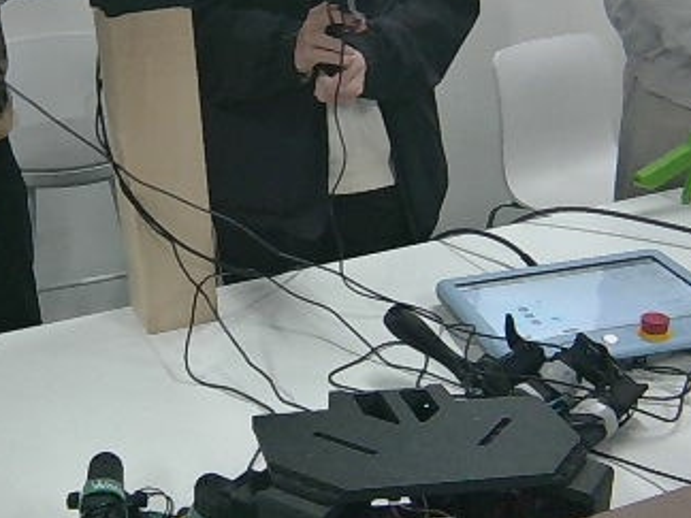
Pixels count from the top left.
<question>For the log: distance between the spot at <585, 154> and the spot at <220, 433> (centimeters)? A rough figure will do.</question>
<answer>174 centimeters.</answer>
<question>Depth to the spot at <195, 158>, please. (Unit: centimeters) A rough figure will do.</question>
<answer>115 centimeters.</answer>
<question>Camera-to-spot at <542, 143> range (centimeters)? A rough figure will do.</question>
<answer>249 centimeters.</answer>
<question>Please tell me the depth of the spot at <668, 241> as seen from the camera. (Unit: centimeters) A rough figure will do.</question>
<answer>143 centimeters.</answer>
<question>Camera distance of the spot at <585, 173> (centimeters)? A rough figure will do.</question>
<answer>251 centimeters.</answer>
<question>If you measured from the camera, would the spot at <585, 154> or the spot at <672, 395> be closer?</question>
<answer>The spot at <672, 395>.</answer>
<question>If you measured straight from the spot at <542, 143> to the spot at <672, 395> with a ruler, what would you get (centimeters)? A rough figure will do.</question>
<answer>149 centimeters.</answer>
